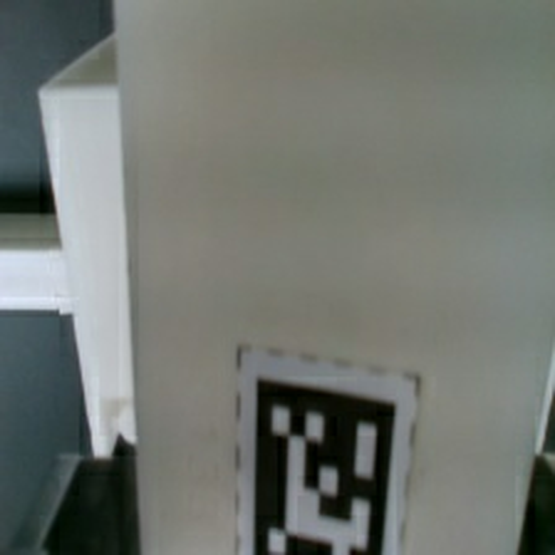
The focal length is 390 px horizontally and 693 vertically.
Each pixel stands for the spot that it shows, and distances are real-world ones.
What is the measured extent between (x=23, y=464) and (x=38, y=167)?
0.131 metres

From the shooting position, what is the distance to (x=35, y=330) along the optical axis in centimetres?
25.3

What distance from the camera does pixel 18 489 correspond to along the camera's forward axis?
28.6 cm

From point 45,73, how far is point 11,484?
0.585ft

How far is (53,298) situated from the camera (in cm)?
21.7

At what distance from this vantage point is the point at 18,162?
22.6 centimetres

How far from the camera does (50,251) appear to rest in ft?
0.690

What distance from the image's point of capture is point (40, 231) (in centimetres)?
22.1

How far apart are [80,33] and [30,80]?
0.110ft

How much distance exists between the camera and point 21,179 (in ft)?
0.750

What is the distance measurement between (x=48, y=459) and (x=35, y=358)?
0.048 m

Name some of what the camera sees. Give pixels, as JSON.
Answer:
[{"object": "block", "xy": [298, 224]}]

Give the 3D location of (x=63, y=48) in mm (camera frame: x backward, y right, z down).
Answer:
(-210, -117, -68)

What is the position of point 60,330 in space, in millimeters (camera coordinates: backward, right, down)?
(-253, -142, 21)

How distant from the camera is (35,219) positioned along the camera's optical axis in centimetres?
23.0
